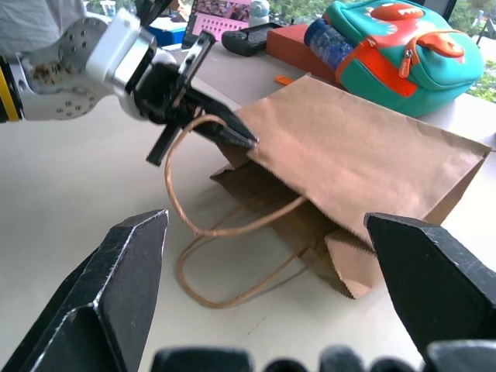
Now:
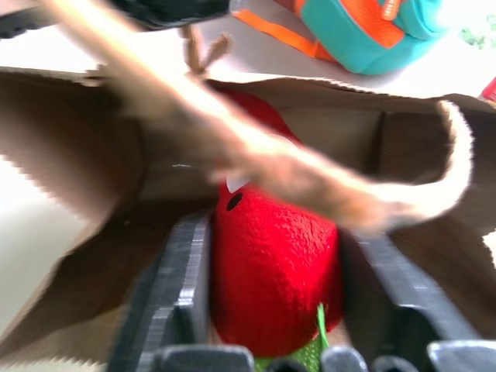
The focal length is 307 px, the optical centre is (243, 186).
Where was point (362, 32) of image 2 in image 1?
[386, 88]
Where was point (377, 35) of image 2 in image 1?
[398, 89]
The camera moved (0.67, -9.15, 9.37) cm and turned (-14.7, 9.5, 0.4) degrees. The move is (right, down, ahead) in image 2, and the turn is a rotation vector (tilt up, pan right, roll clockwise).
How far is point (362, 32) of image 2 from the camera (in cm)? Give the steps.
Same point in image 1: (386, 88)
Lens distortion: small
Corrected for the turn = (386, 88) rotated by (14.7, -9.5, -0.4) degrees = (340, 0)
Shift in y = 0 - 32 = -32 px
Pixels from centre = 0 - 186 = -186 px
Depth = (focal length * move down - pixels from centre * move ahead) / shift = (307 * (-9.15) - (-186) * 9.37) / (-32) = (-2809.05 - (-1742.82)) / (-32) = -1066.23 / (-32) = 33.3 cm
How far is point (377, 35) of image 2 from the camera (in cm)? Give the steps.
Same point in image 1: (398, 89)
Lens distortion: small
Corrected for the turn = (398, 89) rotated by (14.7, -9.5, -0.4) degrees = (352, 2)
Shift in y = 2 - 35 = -33 px
Pixels from centre = 2 - 186 = -184 px
Depth = (focal length * move down - pixels from centre * move ahead) / shift = (307 * (-9.15) - (-184) * 9.37) / (-33) = (-2809.05 - (-1724.08)) / (-33) = -1084.97 / (-33) = 32.9 cm
